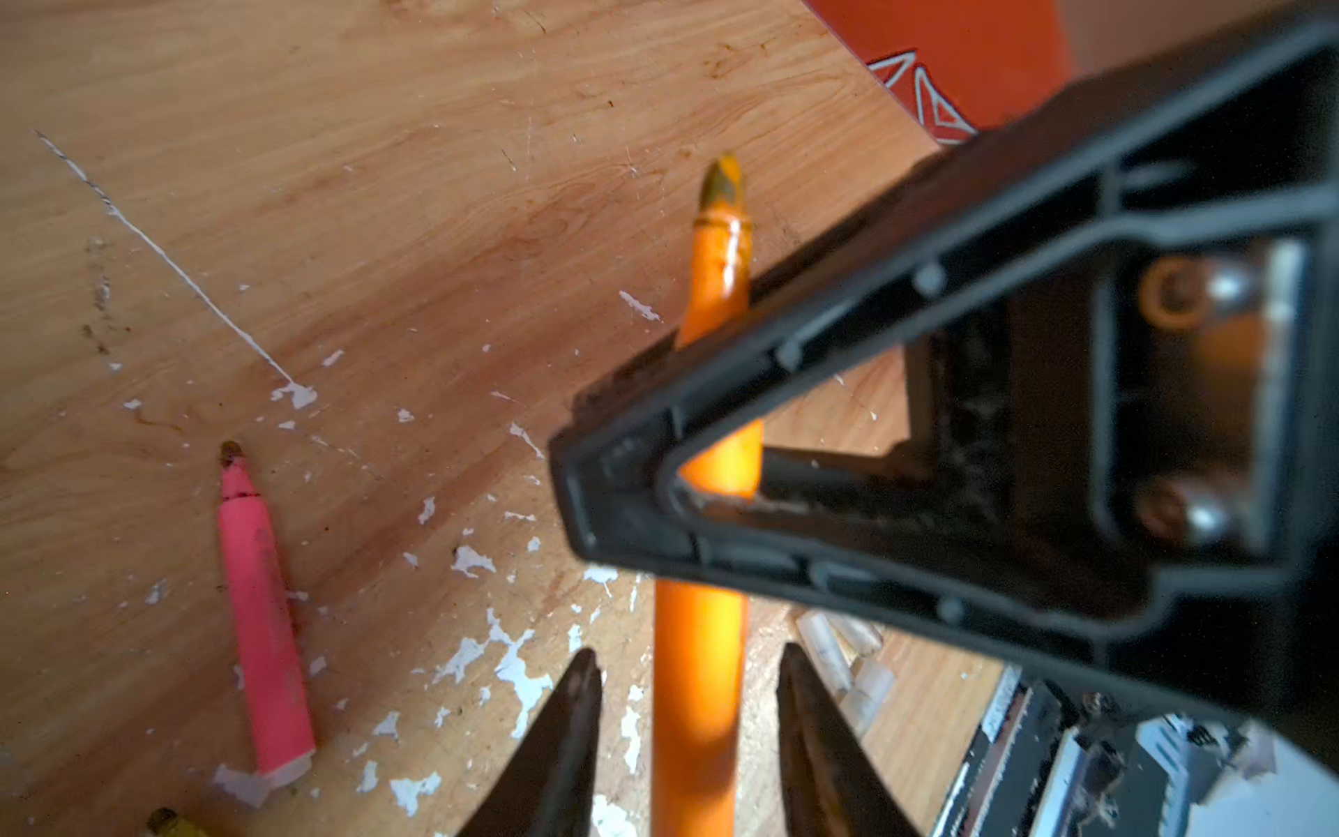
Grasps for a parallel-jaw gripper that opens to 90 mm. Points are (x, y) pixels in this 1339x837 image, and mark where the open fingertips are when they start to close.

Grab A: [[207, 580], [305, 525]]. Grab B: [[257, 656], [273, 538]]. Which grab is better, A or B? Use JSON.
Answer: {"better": "A", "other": "too_narrow"}

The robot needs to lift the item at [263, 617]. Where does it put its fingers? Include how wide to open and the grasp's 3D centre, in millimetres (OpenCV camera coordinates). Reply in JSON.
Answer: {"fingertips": [[203, 620], [322, 575]], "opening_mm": 38, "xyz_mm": [-163, 71, 184]}

